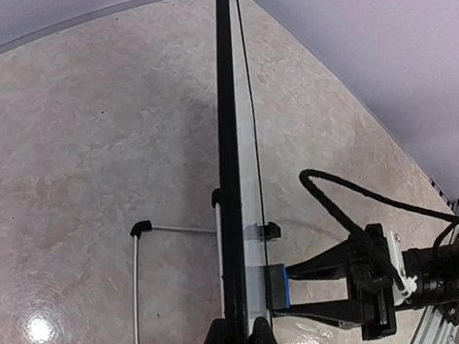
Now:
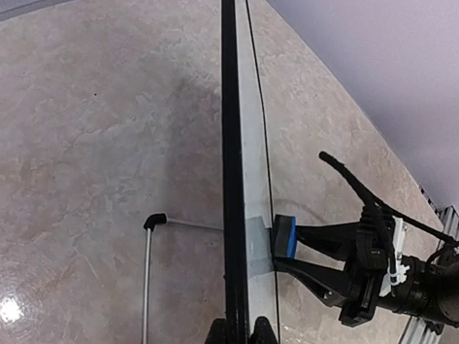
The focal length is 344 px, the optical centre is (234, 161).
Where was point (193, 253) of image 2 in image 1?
[201, 255]
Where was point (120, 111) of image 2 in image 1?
[127, 126]
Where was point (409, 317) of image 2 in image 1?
[425, 309]
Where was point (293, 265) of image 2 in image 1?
moved
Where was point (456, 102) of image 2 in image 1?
[458, 92]
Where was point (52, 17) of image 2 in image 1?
[58, 43]
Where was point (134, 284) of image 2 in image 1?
[146, 286]
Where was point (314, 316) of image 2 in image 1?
hidden
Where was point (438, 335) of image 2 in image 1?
[455, 326]
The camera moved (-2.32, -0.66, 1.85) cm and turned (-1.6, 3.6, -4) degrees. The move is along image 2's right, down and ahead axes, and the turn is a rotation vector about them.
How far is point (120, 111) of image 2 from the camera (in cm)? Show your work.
In image 1: (127, 126)
Lens distortion: too large to triangulate
Estimated depth ≈ 38.6 cm
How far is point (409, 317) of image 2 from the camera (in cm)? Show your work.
In image 1: (425, 309)
Lens distortion: too large to triangulate
Estimated depth ≈ 46.4 cm
